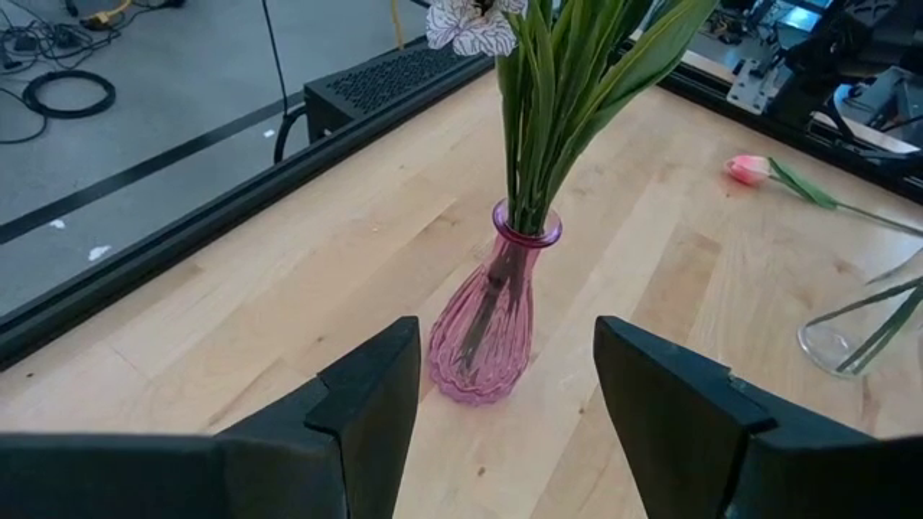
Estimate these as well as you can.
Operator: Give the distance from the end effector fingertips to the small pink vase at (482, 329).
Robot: about 17.5 centimeters
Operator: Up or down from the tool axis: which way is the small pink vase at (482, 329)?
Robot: down
